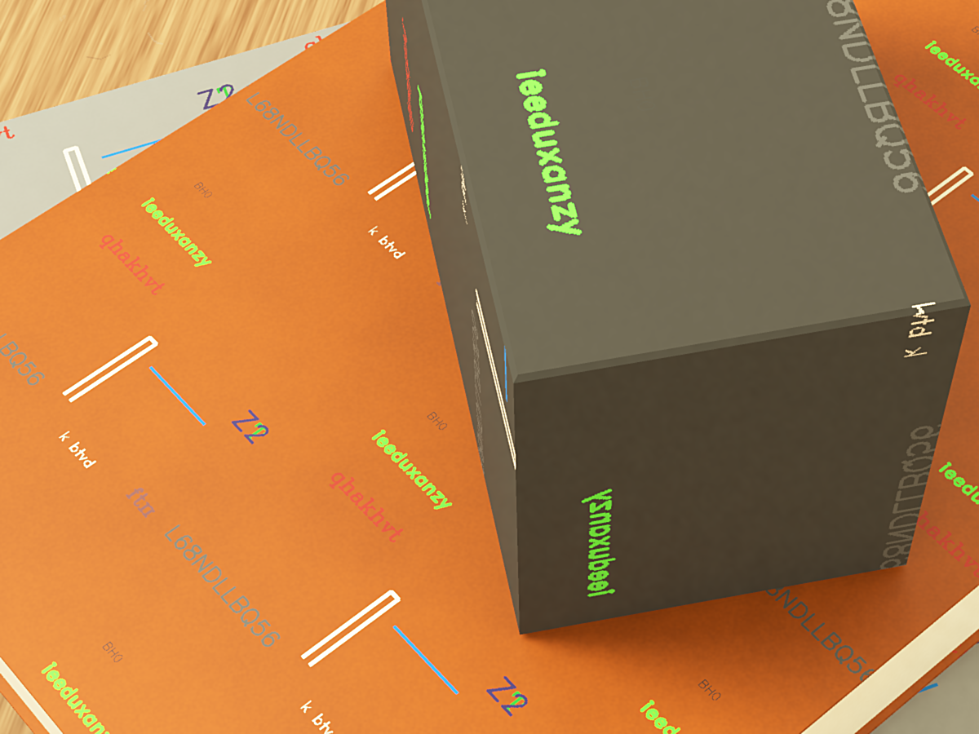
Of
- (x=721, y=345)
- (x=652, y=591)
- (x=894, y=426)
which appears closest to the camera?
(x=721, y=345)

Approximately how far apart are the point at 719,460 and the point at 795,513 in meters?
0.02

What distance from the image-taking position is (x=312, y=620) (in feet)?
1.26

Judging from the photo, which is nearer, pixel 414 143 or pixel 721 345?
pixel 721 345

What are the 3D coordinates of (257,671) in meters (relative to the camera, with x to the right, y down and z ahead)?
(-0.038, 0.050, 0.379)

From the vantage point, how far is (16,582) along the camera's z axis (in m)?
0.39

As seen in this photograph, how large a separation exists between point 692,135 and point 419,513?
8.9 cm

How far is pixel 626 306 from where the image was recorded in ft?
1.07

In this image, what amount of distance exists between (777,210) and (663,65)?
0.03m

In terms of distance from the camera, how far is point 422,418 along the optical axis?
16.02 inches

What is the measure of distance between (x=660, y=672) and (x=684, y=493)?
0.125ft

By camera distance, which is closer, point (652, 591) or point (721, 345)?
point (721, 345)

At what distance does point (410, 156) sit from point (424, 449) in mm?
66

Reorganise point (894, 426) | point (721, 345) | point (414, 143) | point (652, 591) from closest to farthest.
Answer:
point (721, 345) < point (894, 426) < point (652, 591) < point (414, 143)

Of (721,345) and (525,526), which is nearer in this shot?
(721,345)

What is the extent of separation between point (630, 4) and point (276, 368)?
0.321ft

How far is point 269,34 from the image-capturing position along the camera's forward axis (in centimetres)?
53.5

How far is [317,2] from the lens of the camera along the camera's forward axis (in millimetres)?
541

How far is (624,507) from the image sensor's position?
1.162 ft

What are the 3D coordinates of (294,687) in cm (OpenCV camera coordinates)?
(-3.2, 5.2, 37.8)

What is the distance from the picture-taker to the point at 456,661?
0.38 m

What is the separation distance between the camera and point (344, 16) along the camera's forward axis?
0.54 meters

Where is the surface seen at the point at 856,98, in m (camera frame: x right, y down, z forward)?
(0.055, -0.040, 0.348)
